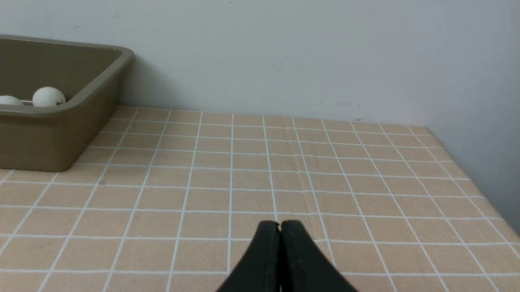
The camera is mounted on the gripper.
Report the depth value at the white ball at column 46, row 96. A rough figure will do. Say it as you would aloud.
forty-nine centimetres
